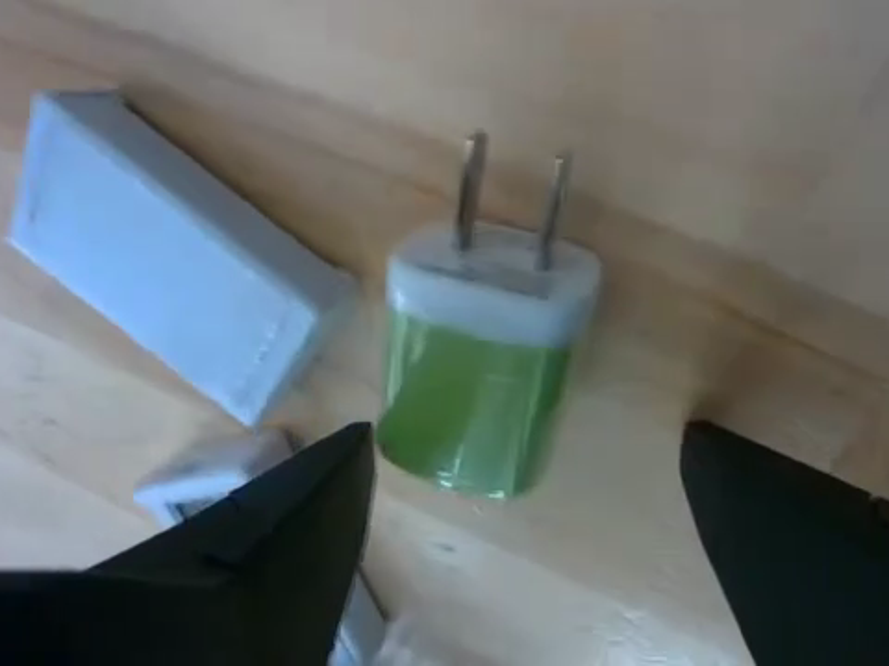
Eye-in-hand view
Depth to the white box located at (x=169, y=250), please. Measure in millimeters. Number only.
101
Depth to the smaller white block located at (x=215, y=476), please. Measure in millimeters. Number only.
125
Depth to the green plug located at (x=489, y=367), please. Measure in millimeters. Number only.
84
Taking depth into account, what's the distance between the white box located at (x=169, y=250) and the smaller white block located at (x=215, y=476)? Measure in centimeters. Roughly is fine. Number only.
5
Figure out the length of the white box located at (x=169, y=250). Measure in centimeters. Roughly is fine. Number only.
6
